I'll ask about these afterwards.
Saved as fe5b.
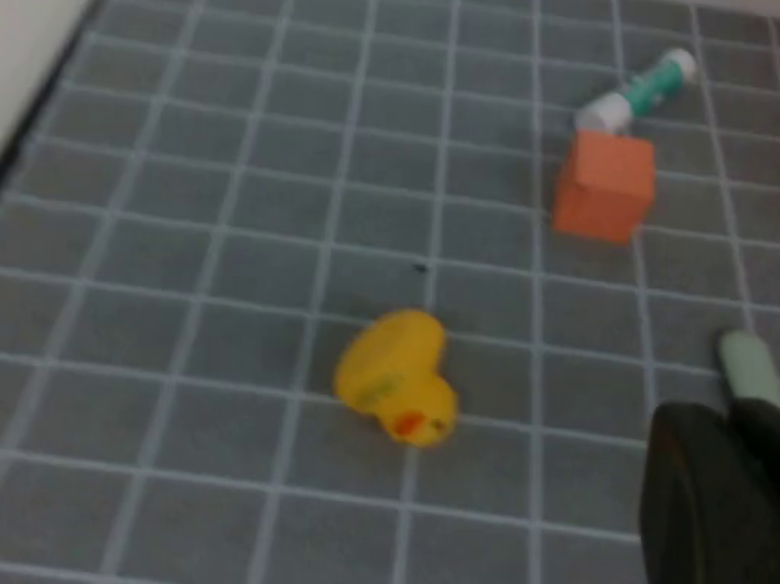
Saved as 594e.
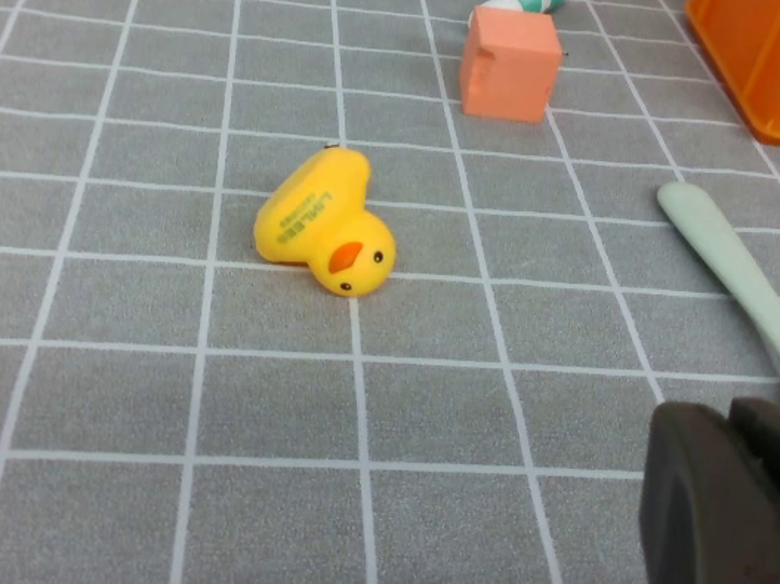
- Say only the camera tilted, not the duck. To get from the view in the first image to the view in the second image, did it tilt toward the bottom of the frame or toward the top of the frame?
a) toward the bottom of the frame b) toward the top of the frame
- a
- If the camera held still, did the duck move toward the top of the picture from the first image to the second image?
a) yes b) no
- a
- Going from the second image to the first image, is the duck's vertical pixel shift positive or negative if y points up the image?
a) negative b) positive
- a
